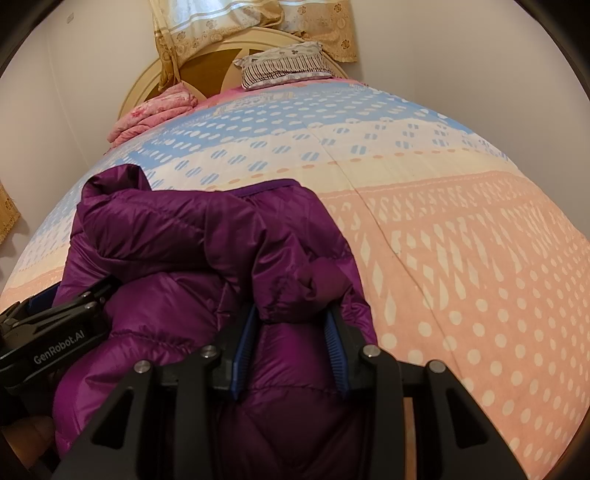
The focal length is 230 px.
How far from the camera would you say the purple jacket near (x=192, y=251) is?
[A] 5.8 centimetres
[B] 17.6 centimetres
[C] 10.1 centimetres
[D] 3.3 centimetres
[C] 10.1 centimetres
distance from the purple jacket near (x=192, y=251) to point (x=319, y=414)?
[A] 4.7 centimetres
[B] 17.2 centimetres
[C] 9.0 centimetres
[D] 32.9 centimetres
[C] 9.0 centimetres
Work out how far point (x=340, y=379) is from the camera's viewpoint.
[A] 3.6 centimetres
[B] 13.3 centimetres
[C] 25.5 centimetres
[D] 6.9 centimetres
[D] 6.9 centimetres
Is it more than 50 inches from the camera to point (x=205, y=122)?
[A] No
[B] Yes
[A] No
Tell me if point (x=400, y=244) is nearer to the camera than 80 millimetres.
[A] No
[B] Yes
[A] No
